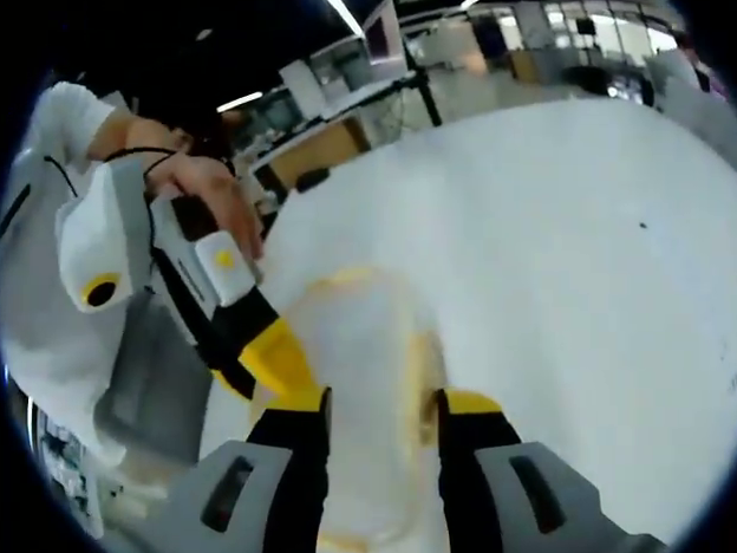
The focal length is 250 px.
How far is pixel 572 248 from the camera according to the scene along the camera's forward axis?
17.9 cm

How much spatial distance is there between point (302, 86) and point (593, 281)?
217.45 inches

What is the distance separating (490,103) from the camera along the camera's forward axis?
2.64 metres

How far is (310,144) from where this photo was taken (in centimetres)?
172.9

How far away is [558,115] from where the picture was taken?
35.5cm

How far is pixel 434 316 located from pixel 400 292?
47 millimetres

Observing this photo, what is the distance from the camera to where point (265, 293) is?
1.208 feet

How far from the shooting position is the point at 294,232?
461 millimetres

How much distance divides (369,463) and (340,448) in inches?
1.13

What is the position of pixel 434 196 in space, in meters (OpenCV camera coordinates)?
(0.091, -0.112, 0.330)

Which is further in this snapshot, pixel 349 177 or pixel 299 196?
pixel 299 196

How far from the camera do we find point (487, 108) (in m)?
2.54

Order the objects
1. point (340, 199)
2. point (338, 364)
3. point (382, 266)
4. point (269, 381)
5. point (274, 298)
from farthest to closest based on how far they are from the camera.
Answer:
point (340, 199) → point (274, 298) → point (382, 266) → point (338, 364) → point (269, 381)

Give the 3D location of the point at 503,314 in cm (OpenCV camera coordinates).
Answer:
(10.9, 3.1, 18.0)

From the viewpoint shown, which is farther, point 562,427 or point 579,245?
point 579,245

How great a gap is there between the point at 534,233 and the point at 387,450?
9.46 inches

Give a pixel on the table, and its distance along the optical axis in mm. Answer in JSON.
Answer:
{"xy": [559, 228], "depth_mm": 200}

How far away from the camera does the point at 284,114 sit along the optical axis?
13.063 feet

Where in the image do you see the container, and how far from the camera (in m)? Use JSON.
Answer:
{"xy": [364, 370], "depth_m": 0.208}
